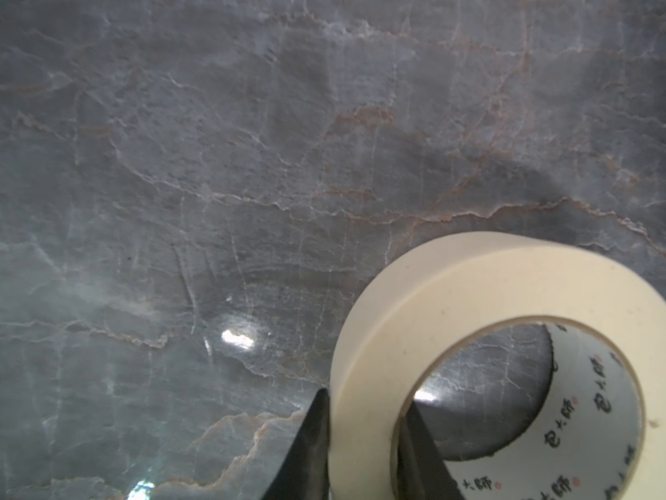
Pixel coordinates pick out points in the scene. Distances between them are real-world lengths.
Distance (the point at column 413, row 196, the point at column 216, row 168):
2.9 in
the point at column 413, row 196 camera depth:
4.1 in
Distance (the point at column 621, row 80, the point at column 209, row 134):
6.3 in
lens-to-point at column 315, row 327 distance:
4.4 in
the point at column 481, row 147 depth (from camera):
4.0 in
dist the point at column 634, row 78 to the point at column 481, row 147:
2.7 in
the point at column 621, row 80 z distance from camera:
3.9 in
